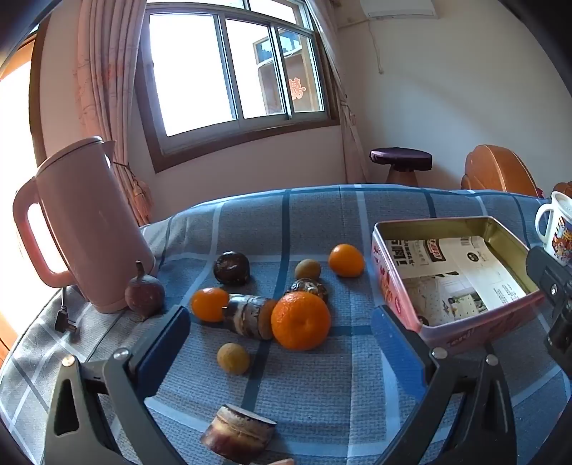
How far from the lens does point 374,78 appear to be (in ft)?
5.526

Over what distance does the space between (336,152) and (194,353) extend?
2.220 metres

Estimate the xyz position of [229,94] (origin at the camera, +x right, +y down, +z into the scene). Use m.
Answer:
(-0.316, -0.953, 1.122)

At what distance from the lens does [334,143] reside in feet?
6.483

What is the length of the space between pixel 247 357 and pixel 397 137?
2532 mm

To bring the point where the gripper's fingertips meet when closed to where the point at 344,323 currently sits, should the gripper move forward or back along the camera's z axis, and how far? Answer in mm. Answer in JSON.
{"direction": "forward", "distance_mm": 52}

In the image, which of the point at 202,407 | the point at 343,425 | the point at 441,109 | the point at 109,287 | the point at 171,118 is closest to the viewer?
the point at 343,425

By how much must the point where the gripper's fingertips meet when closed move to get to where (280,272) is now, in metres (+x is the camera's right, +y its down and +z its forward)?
(0.002, -0.001, 0.129)

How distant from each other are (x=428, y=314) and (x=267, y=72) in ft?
5.957

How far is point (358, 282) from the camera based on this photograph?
22.4cm

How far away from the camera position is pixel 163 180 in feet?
3.037

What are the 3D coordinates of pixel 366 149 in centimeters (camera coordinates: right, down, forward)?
(99.8, -109.9, 221.1)

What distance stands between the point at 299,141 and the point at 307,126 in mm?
183

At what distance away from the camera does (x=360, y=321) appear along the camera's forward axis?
0.180 metres

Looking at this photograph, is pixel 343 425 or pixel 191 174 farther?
pixel 191 174

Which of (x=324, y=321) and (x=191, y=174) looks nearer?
(x=324, y=321)

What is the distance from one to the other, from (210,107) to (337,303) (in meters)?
1.330

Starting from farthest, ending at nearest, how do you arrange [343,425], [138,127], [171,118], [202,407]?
[171,118]
[138,127]
[202,407]
[343,425]

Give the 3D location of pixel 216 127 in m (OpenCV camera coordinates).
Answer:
(-0.371, -0.685, 1.116)

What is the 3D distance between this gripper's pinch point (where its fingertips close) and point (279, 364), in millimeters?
68

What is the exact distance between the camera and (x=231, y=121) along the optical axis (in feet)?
3.863

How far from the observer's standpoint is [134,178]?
73.3 cm

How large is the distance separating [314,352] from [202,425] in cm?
10.9

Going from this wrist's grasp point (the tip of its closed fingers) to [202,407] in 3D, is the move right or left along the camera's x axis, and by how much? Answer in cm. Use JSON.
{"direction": "left", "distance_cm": 6.0}

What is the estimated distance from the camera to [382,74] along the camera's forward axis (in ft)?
5.272

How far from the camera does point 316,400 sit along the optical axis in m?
0.126

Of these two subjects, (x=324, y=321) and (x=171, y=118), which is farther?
(x=171, y=118)
